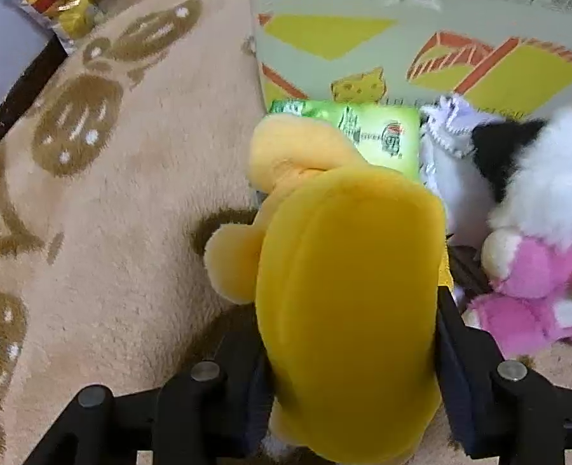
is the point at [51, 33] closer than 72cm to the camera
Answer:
No
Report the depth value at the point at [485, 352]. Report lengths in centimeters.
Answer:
The depth is 7.8cm.
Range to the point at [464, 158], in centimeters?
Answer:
About 15.4cm.
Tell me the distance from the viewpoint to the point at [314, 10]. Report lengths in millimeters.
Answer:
Maybe 151mm.
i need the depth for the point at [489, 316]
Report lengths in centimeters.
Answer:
It's 13.5cm away.
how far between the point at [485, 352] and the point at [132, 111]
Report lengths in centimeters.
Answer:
About 25.6cm.
